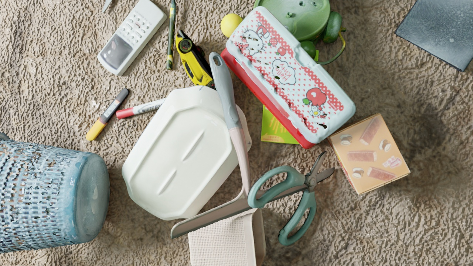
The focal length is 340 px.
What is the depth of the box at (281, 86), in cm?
50.1
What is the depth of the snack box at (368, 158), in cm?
51.5
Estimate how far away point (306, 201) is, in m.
0.534
